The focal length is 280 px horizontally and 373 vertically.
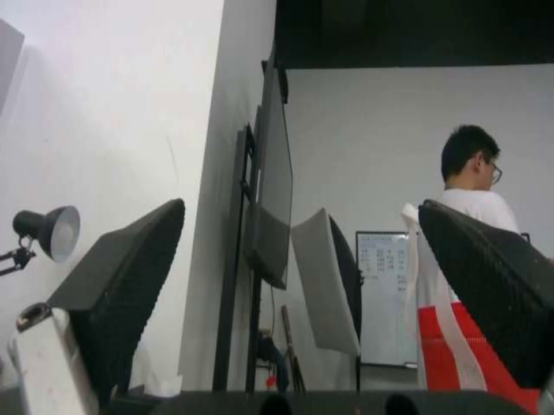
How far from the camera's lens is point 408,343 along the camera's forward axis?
2.405 m

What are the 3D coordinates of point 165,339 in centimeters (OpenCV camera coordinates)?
(-35.0, 30.4, 84.8)

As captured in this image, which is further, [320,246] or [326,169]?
[326,169]

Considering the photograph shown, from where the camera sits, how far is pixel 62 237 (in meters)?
0.782

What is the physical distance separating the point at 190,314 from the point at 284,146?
732 millimetres

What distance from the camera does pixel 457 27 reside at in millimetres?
3397

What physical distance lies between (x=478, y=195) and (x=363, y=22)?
300.2 cm

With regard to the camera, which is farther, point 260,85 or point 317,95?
point 317,95

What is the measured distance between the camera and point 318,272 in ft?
5.932

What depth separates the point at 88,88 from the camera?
1089 millimetres

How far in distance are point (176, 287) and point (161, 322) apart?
0.297ft

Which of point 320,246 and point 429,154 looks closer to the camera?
point 320,246

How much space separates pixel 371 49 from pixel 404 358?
2.747 meters

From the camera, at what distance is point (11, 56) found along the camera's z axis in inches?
43.68

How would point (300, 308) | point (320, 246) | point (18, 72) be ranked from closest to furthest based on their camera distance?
point (18, 72) → point (320, 246) → point (300, 308)

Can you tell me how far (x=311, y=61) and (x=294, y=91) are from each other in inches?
15.05

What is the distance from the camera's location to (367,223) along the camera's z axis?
3152 mm

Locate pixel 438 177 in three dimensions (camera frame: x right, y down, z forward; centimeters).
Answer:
(180.0, -25.5, 315.1)

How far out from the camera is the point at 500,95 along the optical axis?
330.4 cm

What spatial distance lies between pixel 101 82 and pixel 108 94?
5.7 cm

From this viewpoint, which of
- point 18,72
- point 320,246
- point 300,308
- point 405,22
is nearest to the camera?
point 18,72

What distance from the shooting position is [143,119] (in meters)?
1.031

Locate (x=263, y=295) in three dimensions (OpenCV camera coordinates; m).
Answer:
(-0.165, 0.671, 2.842)
